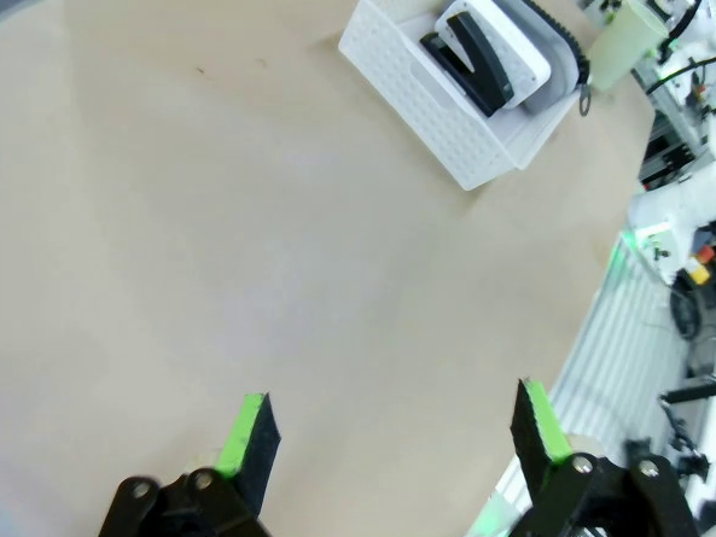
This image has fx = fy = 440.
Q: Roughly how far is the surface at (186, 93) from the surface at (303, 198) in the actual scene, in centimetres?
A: approx 13.0 centimetres
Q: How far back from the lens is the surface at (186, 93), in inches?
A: Depth: 12.4 inches.
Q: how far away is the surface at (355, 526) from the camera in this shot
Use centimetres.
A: 27.8 centimetres.
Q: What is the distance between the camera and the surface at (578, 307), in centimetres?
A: The depth is 44.8 centimetres.
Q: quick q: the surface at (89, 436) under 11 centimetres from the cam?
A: No.
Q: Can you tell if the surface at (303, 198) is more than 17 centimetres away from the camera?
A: Yes.
